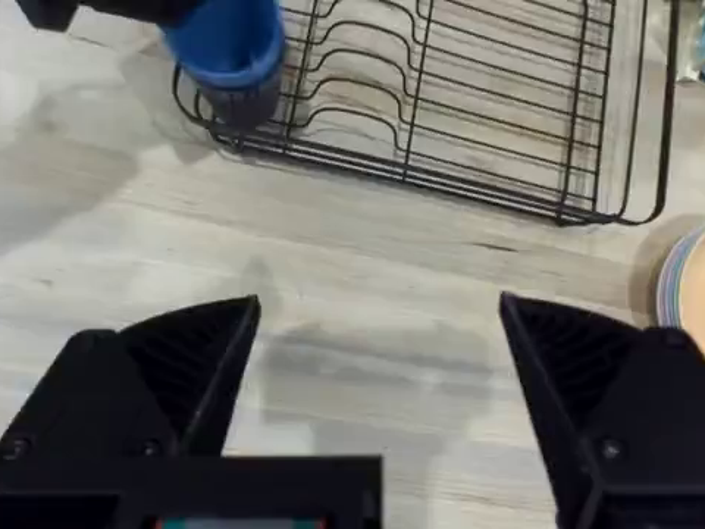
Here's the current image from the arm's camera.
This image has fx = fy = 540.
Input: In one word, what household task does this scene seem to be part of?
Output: Dishes
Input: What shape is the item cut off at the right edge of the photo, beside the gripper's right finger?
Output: It looks round.
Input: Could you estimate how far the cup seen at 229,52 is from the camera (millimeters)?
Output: 402 mm
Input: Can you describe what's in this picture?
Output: A black gripper is open over a pale wood-grain surface, with a black wire rack, a blue cup-like container and a stack of round items at the right edge.
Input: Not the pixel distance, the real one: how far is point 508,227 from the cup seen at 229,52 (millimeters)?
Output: 295 mm
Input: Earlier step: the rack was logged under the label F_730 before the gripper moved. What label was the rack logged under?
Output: The rack was logged under the label F_730.
